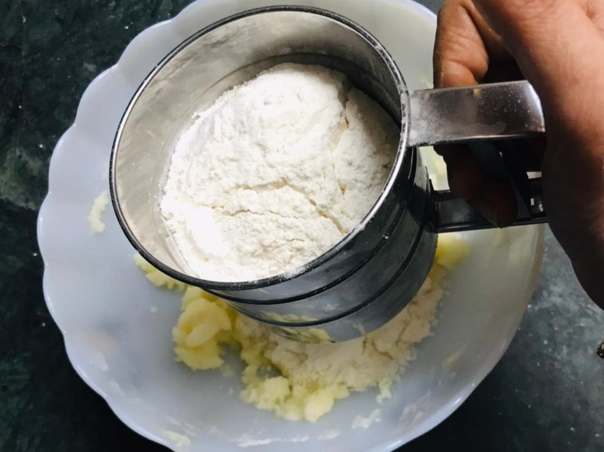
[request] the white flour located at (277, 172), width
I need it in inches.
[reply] About 3.4 in, judging by the image.
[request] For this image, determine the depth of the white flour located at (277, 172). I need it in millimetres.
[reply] I'd say 325 mm.
